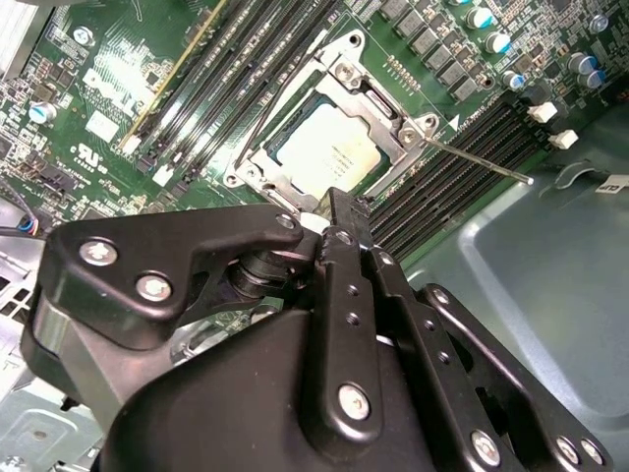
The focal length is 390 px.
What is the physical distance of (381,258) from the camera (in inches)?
5.00

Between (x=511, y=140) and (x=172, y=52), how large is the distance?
6.89 inches

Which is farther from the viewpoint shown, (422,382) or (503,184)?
(503,184)

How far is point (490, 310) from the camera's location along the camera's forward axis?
0.185 meters

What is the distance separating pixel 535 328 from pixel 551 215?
63 millimetres

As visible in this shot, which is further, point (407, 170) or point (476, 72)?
point (407, 170)

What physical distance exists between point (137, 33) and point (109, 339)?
0.527 ft

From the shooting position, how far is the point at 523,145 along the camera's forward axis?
8.02 inches

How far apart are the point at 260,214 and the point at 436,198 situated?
0.140 metres

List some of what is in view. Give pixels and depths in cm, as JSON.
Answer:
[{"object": "cpu cover", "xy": [378, 103], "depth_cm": 18.9}]

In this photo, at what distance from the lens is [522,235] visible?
0.661ft

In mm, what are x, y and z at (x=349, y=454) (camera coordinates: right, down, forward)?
(6, 35, 60)

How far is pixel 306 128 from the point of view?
7.56 inches

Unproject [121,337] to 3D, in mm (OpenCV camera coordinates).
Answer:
(-33, 18, 67)

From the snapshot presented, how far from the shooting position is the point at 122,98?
19.0 cm

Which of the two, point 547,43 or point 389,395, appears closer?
point 389,395

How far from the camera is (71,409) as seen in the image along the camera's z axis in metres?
0.186

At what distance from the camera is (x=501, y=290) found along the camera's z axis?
18.9cm
